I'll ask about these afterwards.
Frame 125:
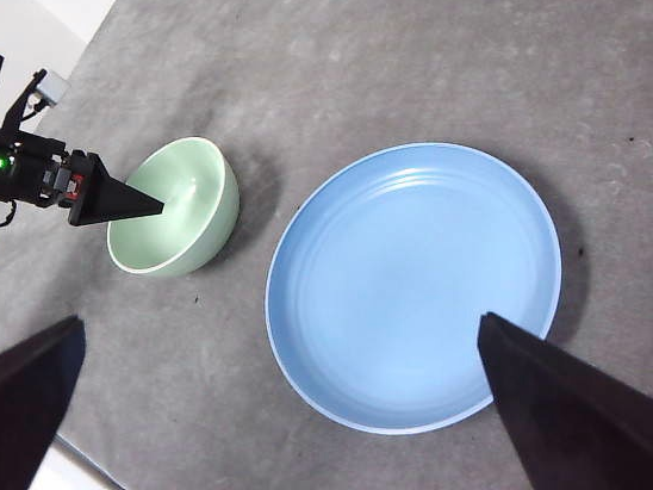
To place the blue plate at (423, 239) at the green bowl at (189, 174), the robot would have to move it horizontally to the left in the image.
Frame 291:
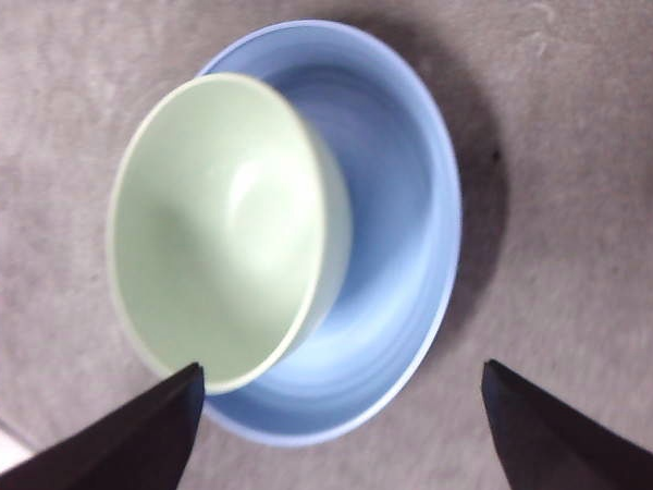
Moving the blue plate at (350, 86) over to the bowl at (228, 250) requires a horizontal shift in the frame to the left.
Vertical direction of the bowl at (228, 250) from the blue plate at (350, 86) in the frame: down
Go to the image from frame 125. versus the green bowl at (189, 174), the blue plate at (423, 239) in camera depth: closer
